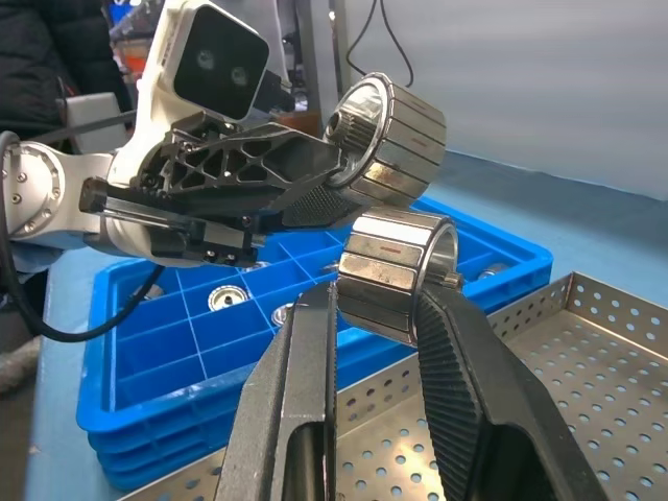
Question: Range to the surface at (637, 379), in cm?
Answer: 30.3

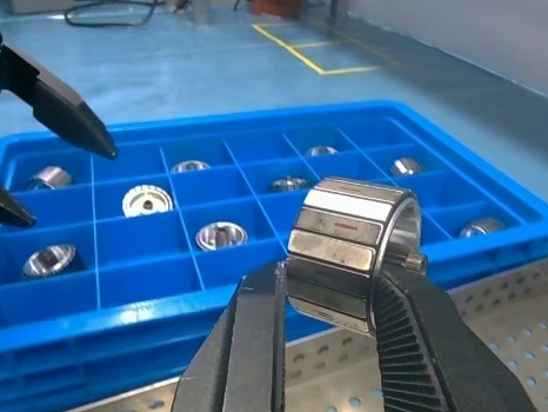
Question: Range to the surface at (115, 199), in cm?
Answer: 36.5

